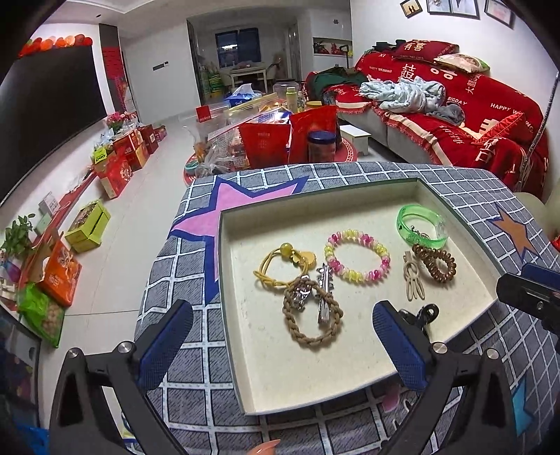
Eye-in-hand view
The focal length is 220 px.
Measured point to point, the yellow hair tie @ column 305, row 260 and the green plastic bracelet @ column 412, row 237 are 13.0 cm apart.
